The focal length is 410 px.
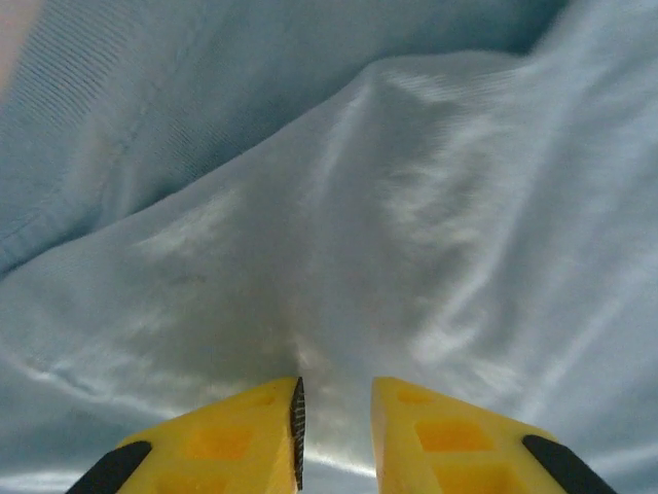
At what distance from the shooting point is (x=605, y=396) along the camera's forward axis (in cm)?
13.1

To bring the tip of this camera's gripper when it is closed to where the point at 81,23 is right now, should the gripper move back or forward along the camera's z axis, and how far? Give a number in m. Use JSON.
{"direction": "back", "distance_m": 0.020}

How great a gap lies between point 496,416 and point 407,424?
16 mm

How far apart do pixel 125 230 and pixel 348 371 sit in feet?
0.22

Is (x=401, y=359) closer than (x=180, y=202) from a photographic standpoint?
No

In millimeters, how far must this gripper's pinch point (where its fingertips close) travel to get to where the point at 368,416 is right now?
31

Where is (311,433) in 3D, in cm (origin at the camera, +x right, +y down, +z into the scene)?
(-0.5, 5.5, 11.8)

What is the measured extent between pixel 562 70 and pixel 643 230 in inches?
1.99

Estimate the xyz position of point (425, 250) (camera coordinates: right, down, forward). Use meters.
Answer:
(0.024, 0.001, 0.102)

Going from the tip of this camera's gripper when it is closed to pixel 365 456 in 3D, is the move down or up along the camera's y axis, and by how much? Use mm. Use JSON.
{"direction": "down", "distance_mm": 30}

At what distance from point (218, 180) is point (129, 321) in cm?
4.2

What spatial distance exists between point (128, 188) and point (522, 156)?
0.293 feet

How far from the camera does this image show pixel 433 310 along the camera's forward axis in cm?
10.9

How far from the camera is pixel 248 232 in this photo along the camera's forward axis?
0.09 m

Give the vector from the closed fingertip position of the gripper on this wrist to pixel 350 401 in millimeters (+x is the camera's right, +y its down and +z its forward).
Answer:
(4, 10, 23)

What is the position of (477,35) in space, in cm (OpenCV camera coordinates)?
(3.0, -4.2, 8.0)

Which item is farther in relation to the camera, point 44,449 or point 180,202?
point 44,449

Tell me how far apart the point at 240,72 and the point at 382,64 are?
2.9 cm

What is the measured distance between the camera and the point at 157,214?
9.1 cm

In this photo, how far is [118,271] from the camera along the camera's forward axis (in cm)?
9.4

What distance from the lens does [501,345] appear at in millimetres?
116

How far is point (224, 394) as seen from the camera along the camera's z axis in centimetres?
10.8

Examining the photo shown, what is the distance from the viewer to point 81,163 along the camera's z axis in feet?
0.28

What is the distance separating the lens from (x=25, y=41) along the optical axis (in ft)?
0.24

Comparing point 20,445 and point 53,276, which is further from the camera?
point 20,445
